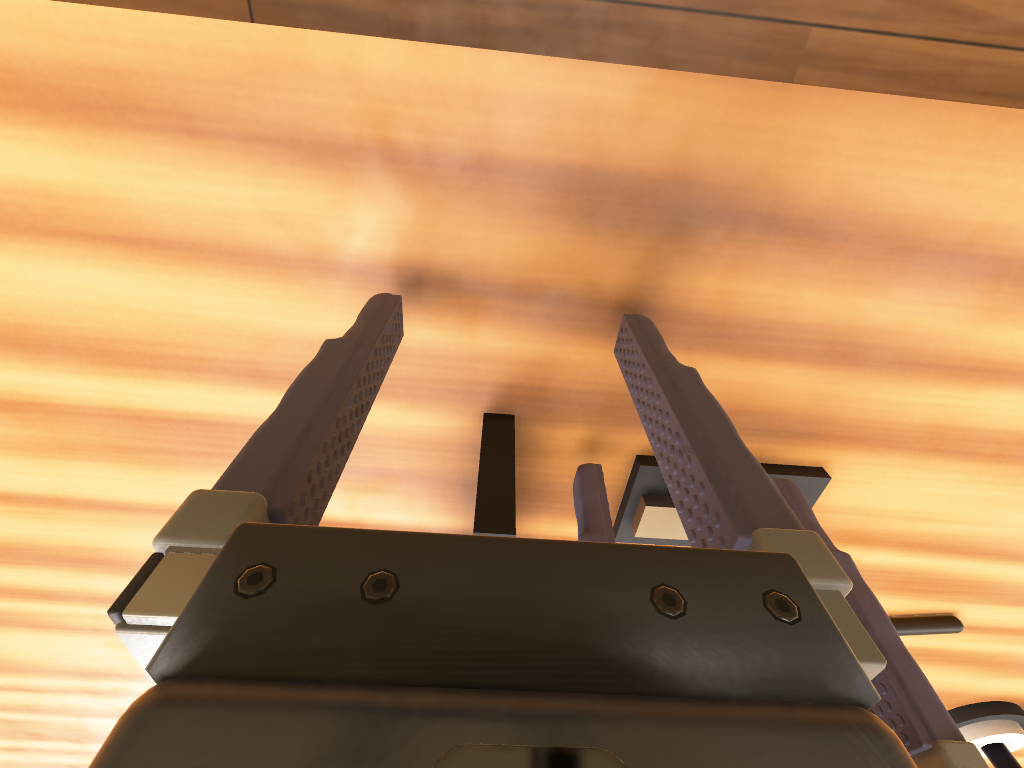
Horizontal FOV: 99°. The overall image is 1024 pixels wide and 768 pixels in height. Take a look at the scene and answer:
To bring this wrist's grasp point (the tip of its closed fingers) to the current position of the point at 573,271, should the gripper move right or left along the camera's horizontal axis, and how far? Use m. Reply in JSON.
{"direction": "right", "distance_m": 0.024}

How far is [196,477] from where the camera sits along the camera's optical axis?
23.6 cm

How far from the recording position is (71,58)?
138mm

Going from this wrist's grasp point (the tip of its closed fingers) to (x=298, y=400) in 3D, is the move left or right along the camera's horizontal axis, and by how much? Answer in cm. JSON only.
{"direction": "left", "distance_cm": 4.9}

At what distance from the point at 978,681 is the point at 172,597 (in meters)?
0.570

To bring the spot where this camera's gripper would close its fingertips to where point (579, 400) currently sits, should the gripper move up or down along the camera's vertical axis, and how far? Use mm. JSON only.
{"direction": "down", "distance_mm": 30}

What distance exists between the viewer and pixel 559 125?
0.148 metres

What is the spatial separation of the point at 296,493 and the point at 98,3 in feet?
3.499

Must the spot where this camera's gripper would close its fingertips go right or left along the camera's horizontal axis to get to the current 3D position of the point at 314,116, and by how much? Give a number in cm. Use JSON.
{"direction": "left", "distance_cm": 6.5}

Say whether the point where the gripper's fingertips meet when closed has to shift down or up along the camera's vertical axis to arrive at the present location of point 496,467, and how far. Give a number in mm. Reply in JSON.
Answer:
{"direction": "down", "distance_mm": 57}

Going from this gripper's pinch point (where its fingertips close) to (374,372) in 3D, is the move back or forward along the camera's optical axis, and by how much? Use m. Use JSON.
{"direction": "back", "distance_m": 0.037}

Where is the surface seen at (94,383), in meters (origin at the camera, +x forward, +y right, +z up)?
(0.204, -0.193, 0.000)

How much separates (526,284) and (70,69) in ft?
0.530

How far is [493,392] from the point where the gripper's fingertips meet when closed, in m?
0.049

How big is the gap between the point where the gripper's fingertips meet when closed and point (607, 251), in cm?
4.7

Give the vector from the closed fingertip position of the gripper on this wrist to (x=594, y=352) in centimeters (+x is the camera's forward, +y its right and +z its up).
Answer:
(2.8, 3.7, -0.9)

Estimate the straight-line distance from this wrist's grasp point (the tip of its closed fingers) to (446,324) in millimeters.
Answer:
35

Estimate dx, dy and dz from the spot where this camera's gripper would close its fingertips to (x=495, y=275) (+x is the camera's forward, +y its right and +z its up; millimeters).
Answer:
(9, -6, 21)

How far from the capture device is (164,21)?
0.133 m

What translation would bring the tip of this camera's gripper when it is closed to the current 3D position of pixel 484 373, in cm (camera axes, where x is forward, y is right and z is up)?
(3.4, -1.2, -1.8)
